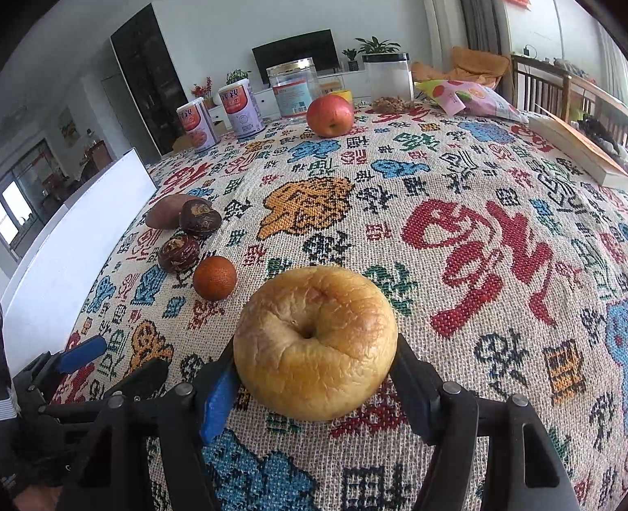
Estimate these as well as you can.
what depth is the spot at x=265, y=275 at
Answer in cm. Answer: Roughly 17.6 cm.
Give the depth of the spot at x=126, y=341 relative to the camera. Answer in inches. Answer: Roughly 6.4 in.
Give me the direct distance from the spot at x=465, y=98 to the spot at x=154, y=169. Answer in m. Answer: Roughly 0.721 m.
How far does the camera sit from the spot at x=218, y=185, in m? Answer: Roughly 0.314 m.
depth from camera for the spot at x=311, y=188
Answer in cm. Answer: Roughly 24.4 cm.
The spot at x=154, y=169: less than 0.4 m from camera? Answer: No.
